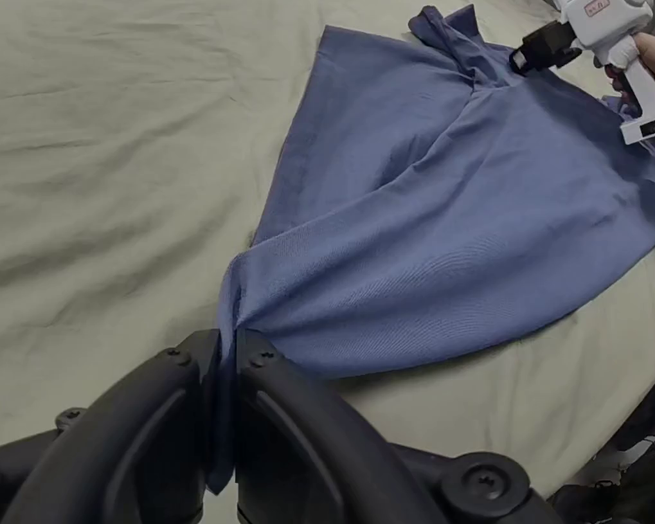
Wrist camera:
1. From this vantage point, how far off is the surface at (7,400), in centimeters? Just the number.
12.4
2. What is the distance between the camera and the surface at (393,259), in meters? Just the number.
0.200
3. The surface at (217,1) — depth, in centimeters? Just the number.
38.2
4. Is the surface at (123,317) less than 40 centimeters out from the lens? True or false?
True
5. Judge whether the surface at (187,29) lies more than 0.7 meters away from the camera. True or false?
False
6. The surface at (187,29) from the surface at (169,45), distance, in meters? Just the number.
0.043
